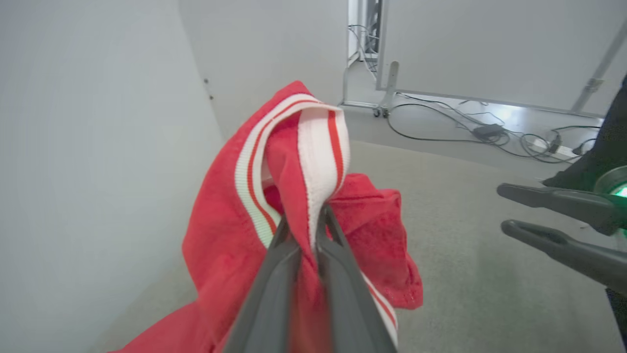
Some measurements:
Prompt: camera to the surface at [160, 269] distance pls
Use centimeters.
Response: 41.3 cm

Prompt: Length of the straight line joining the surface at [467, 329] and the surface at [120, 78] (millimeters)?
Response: 488 mm

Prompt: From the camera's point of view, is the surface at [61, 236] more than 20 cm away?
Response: Yes

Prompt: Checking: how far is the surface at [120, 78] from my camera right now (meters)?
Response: 0.303 m

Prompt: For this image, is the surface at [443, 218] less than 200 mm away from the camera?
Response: No

